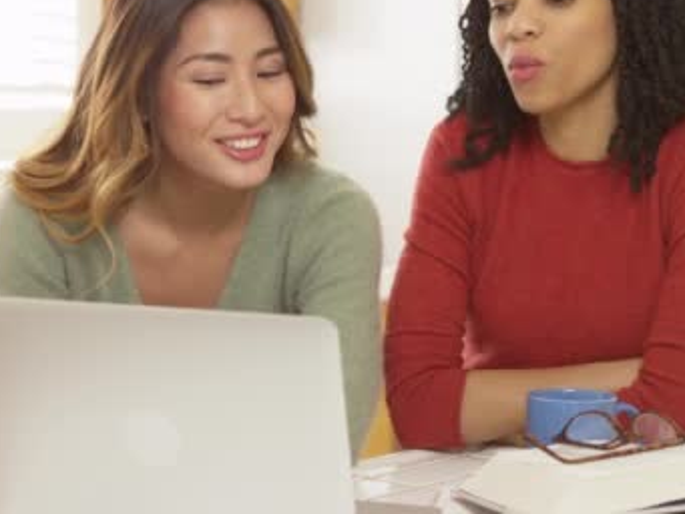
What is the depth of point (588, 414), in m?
1.685
